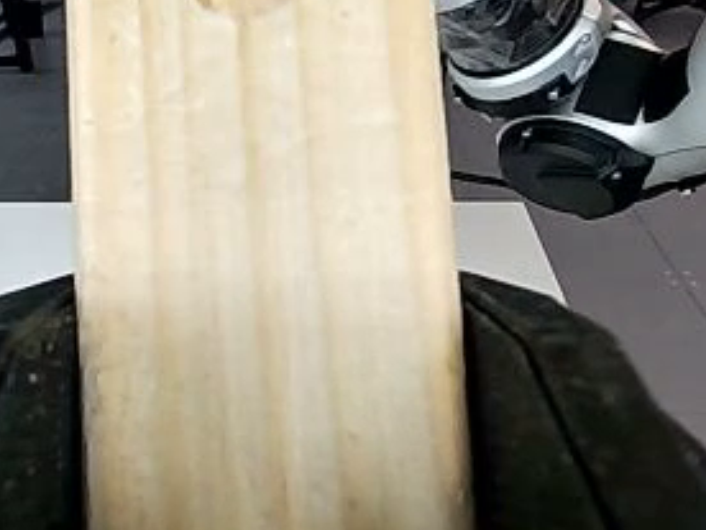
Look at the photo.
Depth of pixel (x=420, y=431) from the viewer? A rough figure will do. 8 cm
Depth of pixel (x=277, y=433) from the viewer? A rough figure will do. 8 cm
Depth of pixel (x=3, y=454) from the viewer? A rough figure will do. 6 cm
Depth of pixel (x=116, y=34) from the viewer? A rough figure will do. 8 cm
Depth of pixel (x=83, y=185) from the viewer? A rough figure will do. 8 cm
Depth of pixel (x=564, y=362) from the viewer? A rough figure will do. 7 cm
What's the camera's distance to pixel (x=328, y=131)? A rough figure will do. 8 cm
